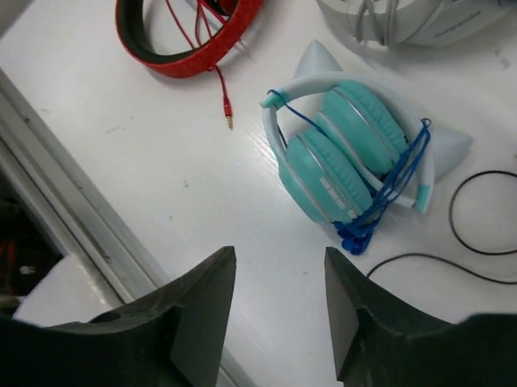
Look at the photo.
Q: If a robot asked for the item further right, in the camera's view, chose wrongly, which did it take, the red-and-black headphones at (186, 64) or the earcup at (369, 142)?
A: the red-and-black headphones
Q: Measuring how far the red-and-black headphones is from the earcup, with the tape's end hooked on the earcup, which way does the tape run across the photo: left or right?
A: left
